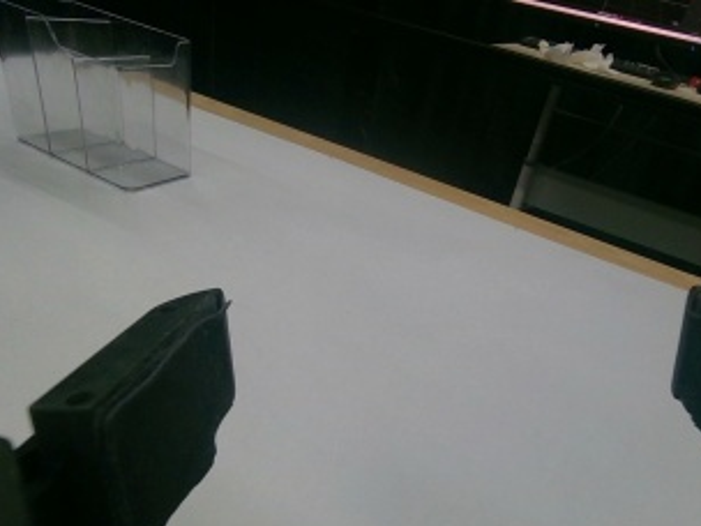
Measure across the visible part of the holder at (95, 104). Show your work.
True size ≈ 13.7 cm
Edge pixels: (10, 95), (190, 95)
Size in the image = 190 - 10 = 180 px
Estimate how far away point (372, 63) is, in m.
1.592
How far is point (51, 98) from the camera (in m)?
0.349
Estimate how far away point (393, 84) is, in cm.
166.6
